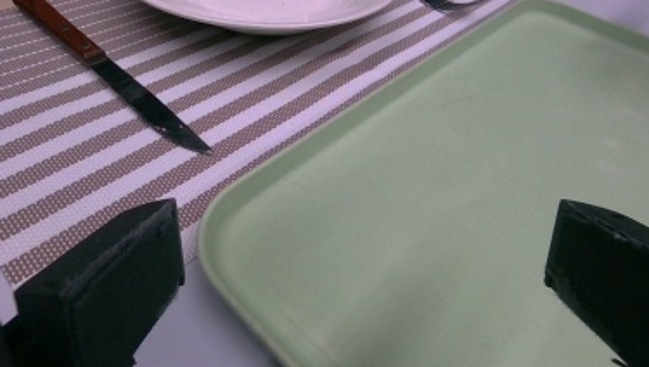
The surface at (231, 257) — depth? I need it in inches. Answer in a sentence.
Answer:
From where the picture was taken, the surface at (231, 257) is about 6.3 in away.
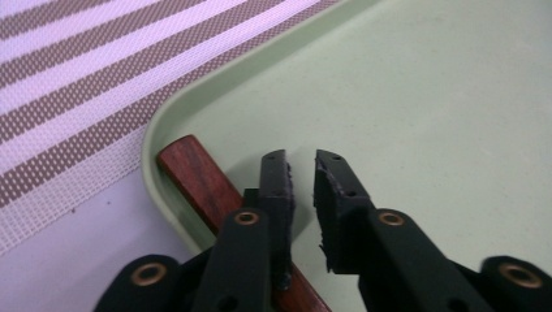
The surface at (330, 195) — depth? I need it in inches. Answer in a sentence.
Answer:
From where the picture was taken, the surface at (330, 195) is about 3.2 in away.
